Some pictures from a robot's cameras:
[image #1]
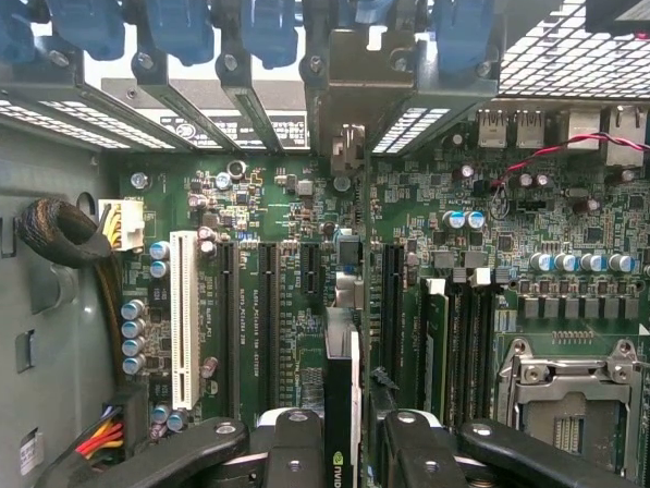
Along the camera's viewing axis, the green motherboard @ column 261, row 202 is 0.214 meters out.
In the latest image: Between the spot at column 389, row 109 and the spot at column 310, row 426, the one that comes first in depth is the spot at column 310, row 426.
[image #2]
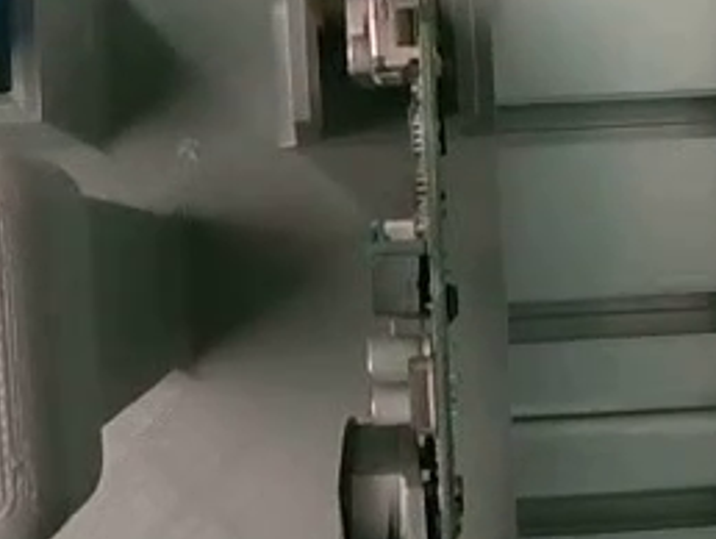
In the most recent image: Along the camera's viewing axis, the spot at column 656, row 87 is 0.222 meters out.
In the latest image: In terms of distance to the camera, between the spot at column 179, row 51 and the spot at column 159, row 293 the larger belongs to the spot at column 179, row 51.
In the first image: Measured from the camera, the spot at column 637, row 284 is 0.219 meters away.
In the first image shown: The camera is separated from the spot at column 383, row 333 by 0.215 meters.
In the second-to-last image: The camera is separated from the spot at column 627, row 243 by 0.218 meters.
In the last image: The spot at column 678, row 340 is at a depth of 0.222 meters.
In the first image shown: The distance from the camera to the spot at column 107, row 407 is 0.198 meters.
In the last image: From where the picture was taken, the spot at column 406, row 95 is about 0.196 meters away.
